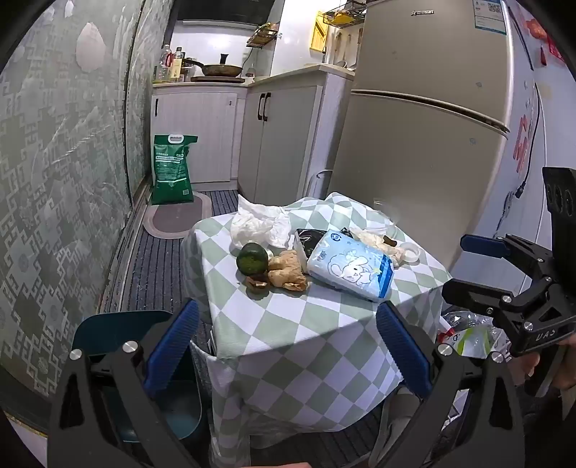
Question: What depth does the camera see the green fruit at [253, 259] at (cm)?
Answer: 18.9 cm

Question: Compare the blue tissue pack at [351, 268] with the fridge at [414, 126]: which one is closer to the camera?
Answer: The blue tissue pack

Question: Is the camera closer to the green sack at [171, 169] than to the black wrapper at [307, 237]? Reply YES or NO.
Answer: NO

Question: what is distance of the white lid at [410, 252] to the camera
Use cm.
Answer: 26.4 cm

